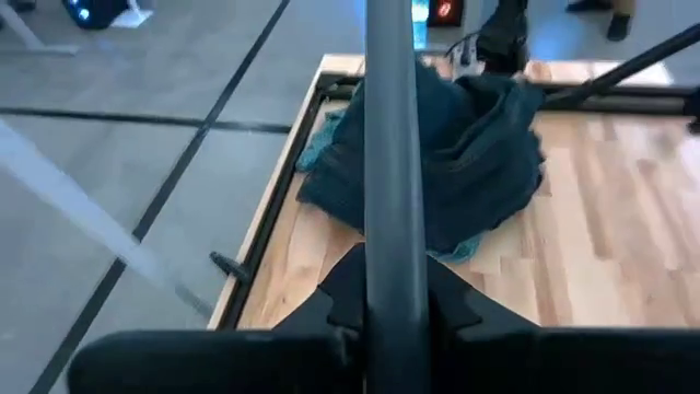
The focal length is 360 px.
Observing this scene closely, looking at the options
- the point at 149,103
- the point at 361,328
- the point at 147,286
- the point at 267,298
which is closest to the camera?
the point at 361,328

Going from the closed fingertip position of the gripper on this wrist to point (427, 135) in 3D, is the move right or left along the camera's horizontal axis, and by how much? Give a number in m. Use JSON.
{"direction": "right", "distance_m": 0.082}

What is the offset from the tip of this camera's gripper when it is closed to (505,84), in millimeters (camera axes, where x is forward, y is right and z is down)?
(327, 180, -162)

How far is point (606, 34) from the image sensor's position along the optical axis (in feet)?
7.202

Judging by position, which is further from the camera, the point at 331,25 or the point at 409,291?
the point at 331,25

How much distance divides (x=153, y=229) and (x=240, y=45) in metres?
1.612

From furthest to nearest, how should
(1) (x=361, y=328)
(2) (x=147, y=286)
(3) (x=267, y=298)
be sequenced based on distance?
(2) (x=147, y=286) > (3) (x=267, y=298) > (1) (x=361, y=328)

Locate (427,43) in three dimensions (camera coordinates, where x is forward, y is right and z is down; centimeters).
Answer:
(237.8, 50.4, -105.8)

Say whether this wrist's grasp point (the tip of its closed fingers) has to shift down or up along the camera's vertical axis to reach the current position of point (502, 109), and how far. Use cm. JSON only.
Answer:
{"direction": "up", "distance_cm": 12.4}

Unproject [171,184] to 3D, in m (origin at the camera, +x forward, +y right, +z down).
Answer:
(1.815, -0.934, -0.081)

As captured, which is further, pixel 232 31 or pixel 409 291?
pixel 232 31

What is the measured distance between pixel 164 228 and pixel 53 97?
1644 mm

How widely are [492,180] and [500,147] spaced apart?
6.3 cm

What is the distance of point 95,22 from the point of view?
2957 mm

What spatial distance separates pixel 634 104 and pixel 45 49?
389.0 cm

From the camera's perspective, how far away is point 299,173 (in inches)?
26.21

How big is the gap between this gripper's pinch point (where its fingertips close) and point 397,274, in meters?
0.038

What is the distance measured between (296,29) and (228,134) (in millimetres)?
1174

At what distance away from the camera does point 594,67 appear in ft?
2.536

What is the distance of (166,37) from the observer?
9.146ft

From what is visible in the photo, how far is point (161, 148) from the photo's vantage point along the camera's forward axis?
6.535 feet

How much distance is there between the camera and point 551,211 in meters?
0.568

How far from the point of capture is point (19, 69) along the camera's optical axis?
105.74 inches

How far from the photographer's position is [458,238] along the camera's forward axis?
51.2cm

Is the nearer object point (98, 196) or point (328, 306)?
point (328, 306)

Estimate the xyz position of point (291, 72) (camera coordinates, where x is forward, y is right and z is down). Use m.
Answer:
(2.340, -0.404, -0.843)

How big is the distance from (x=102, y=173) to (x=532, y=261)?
7.074ft
